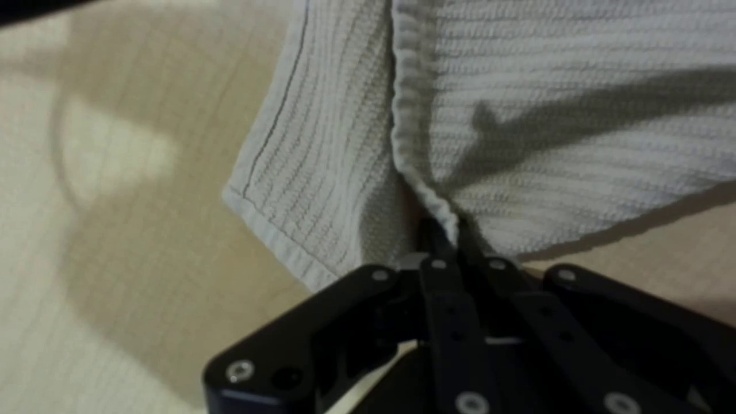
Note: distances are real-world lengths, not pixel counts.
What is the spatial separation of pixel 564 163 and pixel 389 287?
3.24 inches

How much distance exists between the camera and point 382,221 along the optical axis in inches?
6.43

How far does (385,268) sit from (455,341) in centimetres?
4.2

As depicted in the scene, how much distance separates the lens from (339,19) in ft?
0.49

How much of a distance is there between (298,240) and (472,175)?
0.08m

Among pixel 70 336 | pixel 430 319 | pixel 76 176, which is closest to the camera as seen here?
pixel 430 319

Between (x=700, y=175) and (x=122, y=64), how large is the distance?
23.3 cm

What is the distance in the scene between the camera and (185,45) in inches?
7.23

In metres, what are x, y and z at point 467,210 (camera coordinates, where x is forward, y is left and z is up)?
(0.165, -0.038, -0.001)

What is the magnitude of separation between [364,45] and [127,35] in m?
0.12

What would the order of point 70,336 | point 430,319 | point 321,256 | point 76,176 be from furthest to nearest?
point 70,336 → point 76,176 → point 321,256 → point 430,319

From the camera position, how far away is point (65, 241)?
22.9cm

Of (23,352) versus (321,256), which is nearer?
(321,256)

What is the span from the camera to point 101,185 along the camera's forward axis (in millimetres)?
214

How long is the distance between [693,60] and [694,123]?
20mm

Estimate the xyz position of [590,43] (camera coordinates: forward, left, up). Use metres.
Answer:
(0.138, -0.072, 0.054)

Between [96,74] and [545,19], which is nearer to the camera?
[545,19]

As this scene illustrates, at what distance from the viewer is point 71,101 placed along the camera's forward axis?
20.5cm

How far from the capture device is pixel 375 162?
158 millimetres

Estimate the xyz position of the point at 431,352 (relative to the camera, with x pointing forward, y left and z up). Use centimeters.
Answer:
(8.5, -1.2, -2.9)

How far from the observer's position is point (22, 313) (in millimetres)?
251

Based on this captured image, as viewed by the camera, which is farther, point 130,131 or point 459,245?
point 130,131

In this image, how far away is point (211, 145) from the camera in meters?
0.19
